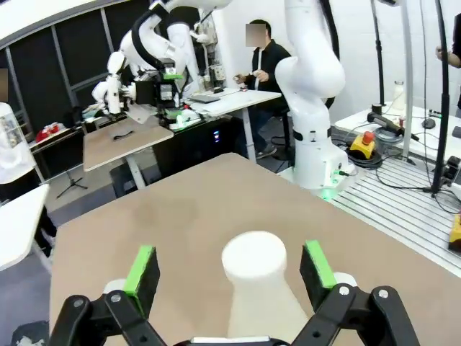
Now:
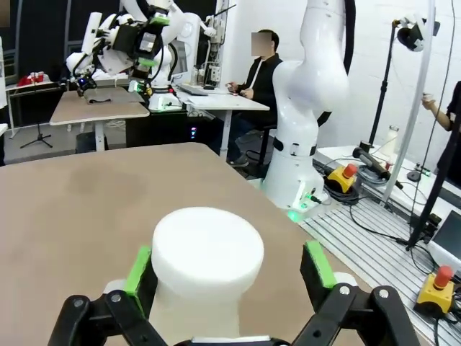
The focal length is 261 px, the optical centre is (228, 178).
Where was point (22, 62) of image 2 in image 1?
[33, 119]
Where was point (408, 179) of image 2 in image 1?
[423, 128]
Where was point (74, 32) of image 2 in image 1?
[71, 76]
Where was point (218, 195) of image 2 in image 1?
[260, 196]
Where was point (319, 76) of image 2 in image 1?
[314, 70]
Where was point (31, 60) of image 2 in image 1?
[41, 115]
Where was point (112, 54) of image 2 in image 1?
[136, 107]
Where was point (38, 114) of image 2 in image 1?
[62, 161]
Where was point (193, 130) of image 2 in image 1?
[215, 133]
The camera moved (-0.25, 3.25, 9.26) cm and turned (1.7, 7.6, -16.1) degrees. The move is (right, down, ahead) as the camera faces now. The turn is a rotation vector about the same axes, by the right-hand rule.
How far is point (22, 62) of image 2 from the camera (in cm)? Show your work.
Same point in image 1: (33, 119)
Lens distortion: too large to triangulate
Depth by eye ≈ 267.1 cm
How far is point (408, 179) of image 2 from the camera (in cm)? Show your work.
Same point in image 1: (423, 128)
Lens distortion: too large to triangulate
Depth by eye ≈ 92.9 cm
